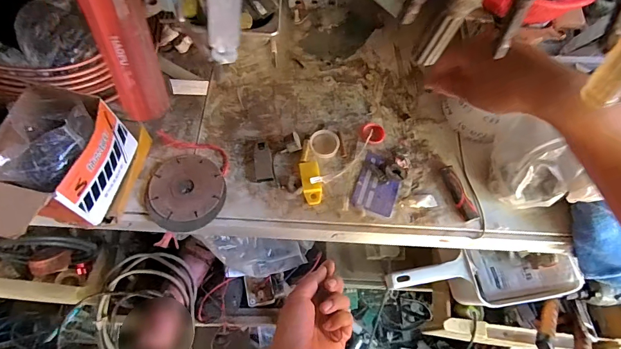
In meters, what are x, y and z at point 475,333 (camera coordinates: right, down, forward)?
(0.313, 0.302, 0.683)

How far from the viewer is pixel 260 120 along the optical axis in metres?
0.525

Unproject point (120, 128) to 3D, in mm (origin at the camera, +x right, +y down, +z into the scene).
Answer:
(-218, -53, 413)

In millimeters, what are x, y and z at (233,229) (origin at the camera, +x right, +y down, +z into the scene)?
(-100, 72, 468)

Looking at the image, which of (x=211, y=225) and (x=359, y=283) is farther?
(x=359, y=283)

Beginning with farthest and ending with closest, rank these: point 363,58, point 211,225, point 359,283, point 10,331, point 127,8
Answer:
1. point 10,331
2. point 359,283
3. point 363,58
4. point 211,225
5. point 127,8

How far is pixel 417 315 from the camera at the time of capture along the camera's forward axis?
1.266 m

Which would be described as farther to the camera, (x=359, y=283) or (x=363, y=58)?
(x=359, y=283)

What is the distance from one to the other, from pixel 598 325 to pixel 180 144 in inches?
35.33

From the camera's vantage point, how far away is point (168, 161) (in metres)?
0.486

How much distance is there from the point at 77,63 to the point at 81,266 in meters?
0.482

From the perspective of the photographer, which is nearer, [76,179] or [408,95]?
[76,179]

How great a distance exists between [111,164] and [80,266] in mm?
512

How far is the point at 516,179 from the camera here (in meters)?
0.449

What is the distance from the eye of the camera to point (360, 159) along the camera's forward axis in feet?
1.652

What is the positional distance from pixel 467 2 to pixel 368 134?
1.270 feet

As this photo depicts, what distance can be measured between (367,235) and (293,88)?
250mm

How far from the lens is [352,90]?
554 millimetres

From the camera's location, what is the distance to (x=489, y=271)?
0.658 m

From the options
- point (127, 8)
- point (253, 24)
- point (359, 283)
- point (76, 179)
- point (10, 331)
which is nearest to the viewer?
point (127, 8)

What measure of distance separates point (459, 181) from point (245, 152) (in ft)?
0.964

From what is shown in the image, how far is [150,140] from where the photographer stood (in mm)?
485

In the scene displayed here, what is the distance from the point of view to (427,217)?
461 millimetres
